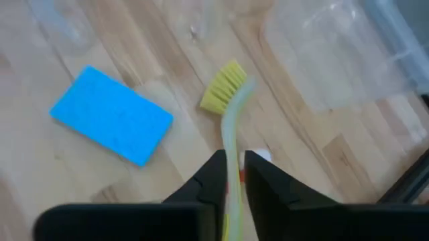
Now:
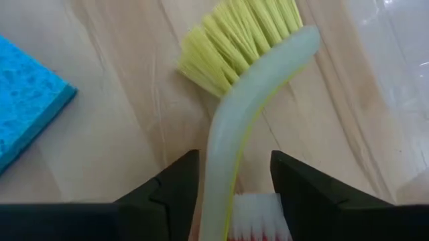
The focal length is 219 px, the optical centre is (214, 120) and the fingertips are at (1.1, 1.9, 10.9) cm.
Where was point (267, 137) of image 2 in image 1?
[252, 129]
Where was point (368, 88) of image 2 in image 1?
[299, 100]
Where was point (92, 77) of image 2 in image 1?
[176, 112]
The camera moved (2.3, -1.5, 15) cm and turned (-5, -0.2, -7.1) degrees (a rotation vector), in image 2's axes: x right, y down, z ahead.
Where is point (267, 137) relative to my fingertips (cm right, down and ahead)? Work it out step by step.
In image 1: (252, 129)
Lens distortion: small
With the camera's turn undone = (252, 129) rotated by (5, 0.2, 7.1) degrees = (253, 115)
Shift in y = 115 - 137 = -22 px
Pixels from centre = 115 - 120 = -5 px
Depth = (focal length * move down - pixels from centre * move ahead) / shift = (219 * (-1.5) - (-5) * 15) / (-22) = (-328.5 - (-75)) / (-22) = -253.5 / (-22) = 11.5 cm
Right of the camera = (x - centre x) * depth / focal length = (267 - 214) * 11.5 / 219 = 2.8 cm
Down from the camera = (y - centre y) * depth / focal length = (137 - 120) * 11.5 / 219 = 0.9 cm
From the fingertips = (right, down, depth) - fingertips = (2.8, 0.9, 11.5) - (1.1, 1.9, 10.9) = (1.7, -1.0, 0.6) cm
Between the fingers? maybe
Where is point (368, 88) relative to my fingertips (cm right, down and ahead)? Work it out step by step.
In image 1: (299, 100)
Lens distortion: small
With the camera's turn undone = (299, 100) rotated by (5, 0.2, 7.1) degrees = (304, 91)
Shift in x = 304 - 368 = -64 px
Pixels from centre = 304 - 214 = 90 px
Depth = (focal length * move right - pixels from centre * move ahead) / shift = (219 * 2.3 - 90 * 15) / (-64) = (503.7 - 1350) / (-64) = -846.3 / (-64) = 13.2 cm
Right of the camera = (x - centre x) * depth / focal length = (368 - 214) * 13.2 / 219 = 9.3 cm
Down from the camera = (y - centre y) * depth / focal length = (88 - 120) * 13.2 / 219 = -1.9 cm
From the fingertips = (right, down, depth) - fingertips = (9.3, -1.9, 13.2) - (1.1, 1.9, 10.9) = (8.2, -3.8, 2.3) cm
Between the fingers? no
